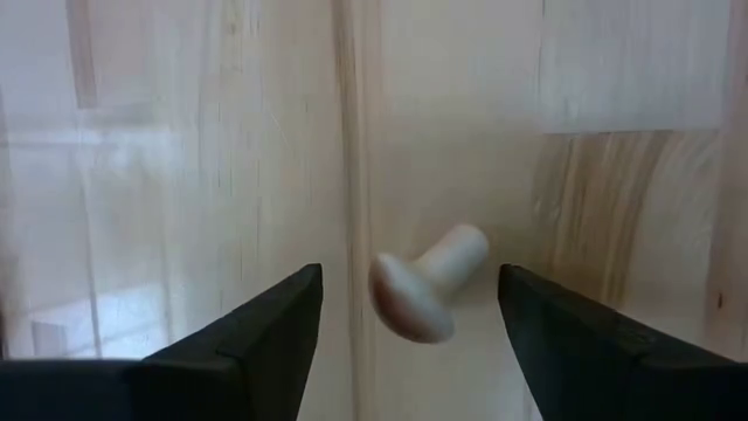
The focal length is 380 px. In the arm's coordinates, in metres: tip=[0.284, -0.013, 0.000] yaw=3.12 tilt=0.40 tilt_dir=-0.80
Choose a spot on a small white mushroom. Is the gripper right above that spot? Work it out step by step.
Small white mushroom: pixel (417, 291)
Spot straight below the gripper: (412, 280)
Gap right in the picture ≈ 0.004 m
Gap up in the picture ≈ 0.000 m
Picture right, in the arm's axes = (cos(yaw), sin(yaw)) = (cos(3.12), sin(3.12)) = (-1.000, 0.022)
Picture up, in the arm's axes = (-sin(yaw), cos(yaw)) = (-0.022, -1.000)
Move = gap right × picture right + gap up × picture up = 0.004 × (-1.000, 0.022) + 0.000 × (-0.022, -1.000) = (-0.004, 0.000) m
Target = tip + move = (0.284, -0.013) + (-0.004, 0.000) = (0.280, -0.013) m
Distance to move = √((-0.004)² + 0.000²) = 0.004 m
Lined up (within 0.02 m)? 0.004 < 0.02, so yes
